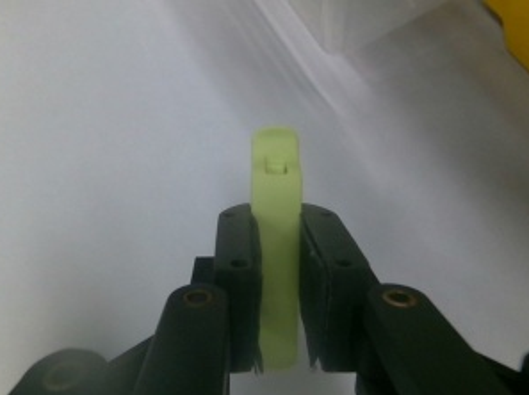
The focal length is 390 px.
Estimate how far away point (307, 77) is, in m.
0.17
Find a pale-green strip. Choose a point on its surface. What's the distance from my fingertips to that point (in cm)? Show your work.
Where the fingertips would meet: pixel (270, 235), depth: about 11.2 cm
Pale-green strip: pixel (275, 173), depth: about 8.3 cm
Forward = object depth - fingertip depth = 8.3 - 11.2 = -2.9 cm
Right of the fingertips: about -0.1 cm
Down from the fingertips: about -1.5 cm
Straight-line distance = sqrt(forward^2 + right^2 + down^2) = sqrt((-2.9)^2 + (-0.1)^2 + (-1.5)^2) = 3.3 cm
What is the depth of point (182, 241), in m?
0.15
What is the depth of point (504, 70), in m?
0.15
